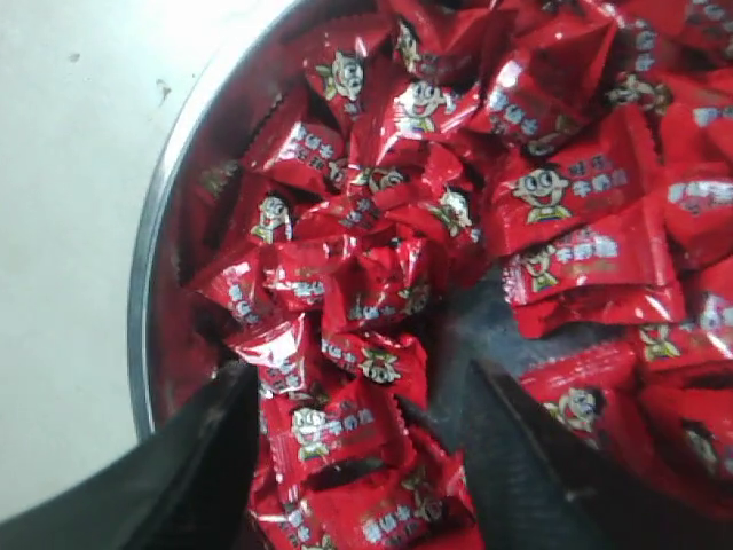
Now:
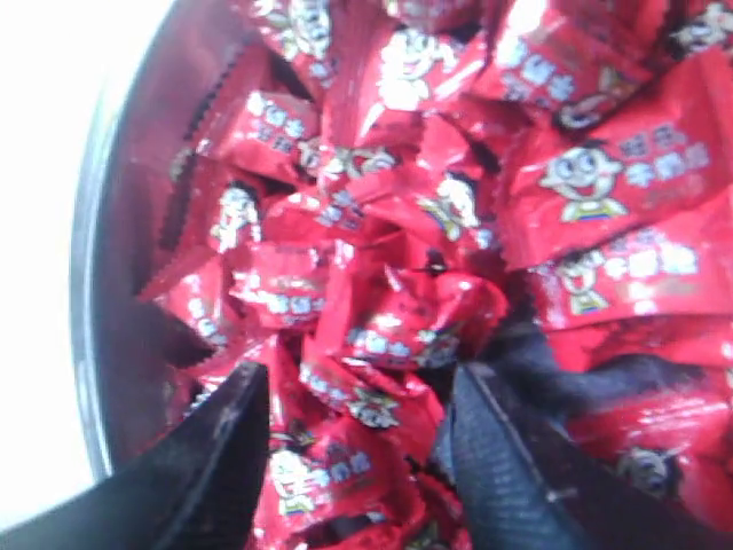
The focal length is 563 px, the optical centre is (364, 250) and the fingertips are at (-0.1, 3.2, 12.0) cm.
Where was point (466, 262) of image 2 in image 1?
[460, 253]
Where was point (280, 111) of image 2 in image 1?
[316, 138]
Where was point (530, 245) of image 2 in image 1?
[505, 240]
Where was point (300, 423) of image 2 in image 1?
[319, 386]
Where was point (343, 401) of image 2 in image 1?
[355, 363]
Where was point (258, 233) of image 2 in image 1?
[290, 232]
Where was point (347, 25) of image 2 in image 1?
[374, 77]
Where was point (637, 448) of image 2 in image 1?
[573, 388]
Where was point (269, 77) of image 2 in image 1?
[308, 112]
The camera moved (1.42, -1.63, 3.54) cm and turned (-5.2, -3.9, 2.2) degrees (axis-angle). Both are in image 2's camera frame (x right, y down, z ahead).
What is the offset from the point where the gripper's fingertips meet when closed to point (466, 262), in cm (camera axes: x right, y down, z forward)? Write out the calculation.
Same point in image 1: (460, 253)
Lens distortion: small
Corrected for the turn = (460, 253) rotated by (5.2, 3.9, -2.2) degrees = (499, 197)
Disparity in y = 197 − 262 = -65 px
Pixels from centre = 197 − 250 = -53 px
Depth = (focal length × move down − pixels from centre × move ahead) / disparity = (563 × (-1.63) − (-53) × 3.54) / (-65) = (-917.69 − (-187.62)) / (-65) = -730.07 / (-65) = 11.2 cm
Right of the camera = (x − centre x) × depth / focal length = (466 − 364) × 11.2 / 563 = 2.0 cm
Down from the camera = (y − centre y) × depth / focal length = (262 − 250) × 11.2 / 563 = 0.2 cm
From the fingertips = (right, down, depth) − fingertips = (2.0, 0.2, 11.2) − (-0.1, 3.2, 12.0) = (2.1, -3.0, -0.8) cm
Is that point where the fingertips would close? no
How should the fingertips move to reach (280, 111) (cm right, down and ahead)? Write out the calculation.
Same point in image 1: (316, 138)
Lens distortion: small
Corrected for the turn = (316, 138) rotated by (5.2, 3.9, -2.2) degrees = (348, 86)
Disparity in x = 348 − 280 = 68 px
Pixels from centre = 348 − 364 = -16 px
Depth = (focal length × move right − pixels from centre × move ahead) / disparity = (563 × 1.42 − (-16) × 3.54) / 68 = (799.46 − (-56.64)) / 68 = 856.1 / 68 = 12.6 cm
Right of the camera = (x − centre x) × depth / focal length = (280 − 364) × 12.6 / 563 = -1.9 cm
Down from the camera = (y − centre y) × depth / focal length = (111 − 250) × 12.6 / 563 = -3.1 cm
From the fingertips = (right, down, depth) − fingertips = (-1.9, -3.1, 12.6) − (-0.1, 3.2, 12.0) = (-1.8, -6.3, 0.6) cm
Is that point where the fingertips would close? no
